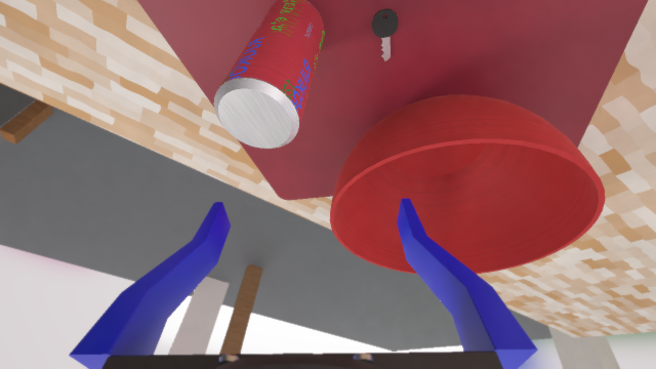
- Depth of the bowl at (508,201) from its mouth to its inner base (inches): 4.6
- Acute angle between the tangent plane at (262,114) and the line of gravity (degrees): 90
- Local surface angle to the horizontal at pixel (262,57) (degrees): 90
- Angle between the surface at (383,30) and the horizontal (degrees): 0
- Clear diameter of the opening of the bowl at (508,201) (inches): 8.7
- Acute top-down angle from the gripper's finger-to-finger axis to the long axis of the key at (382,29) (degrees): 81
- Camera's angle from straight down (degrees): 52
